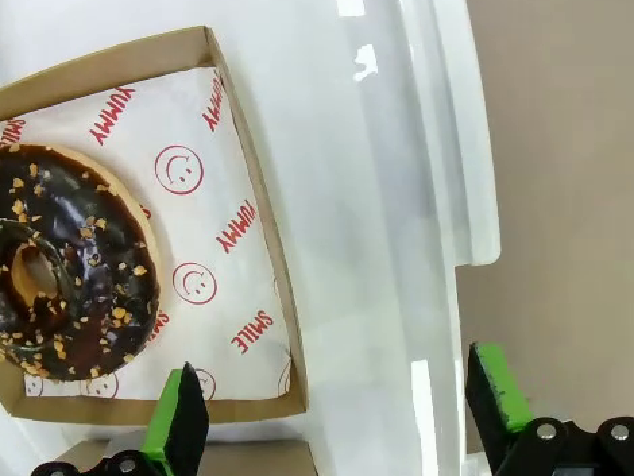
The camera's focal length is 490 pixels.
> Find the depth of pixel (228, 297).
Around 17.9 cm.
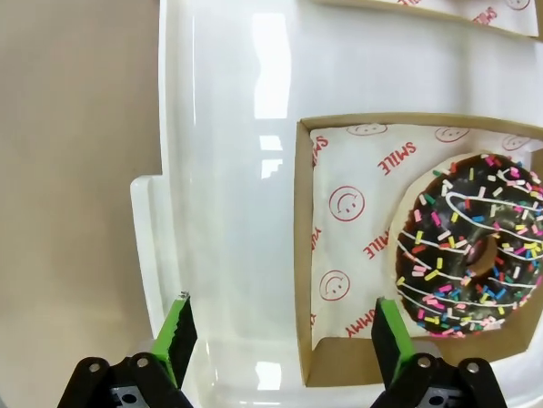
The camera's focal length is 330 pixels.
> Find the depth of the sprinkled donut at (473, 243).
Around 12.4 cm.
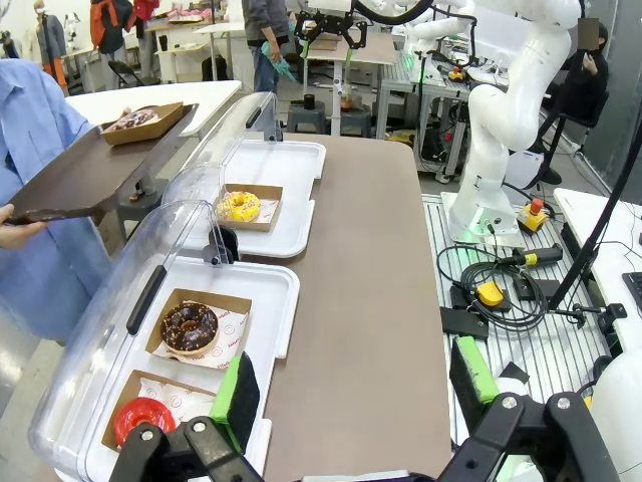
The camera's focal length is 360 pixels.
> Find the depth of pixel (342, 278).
Around 66.1 cm.
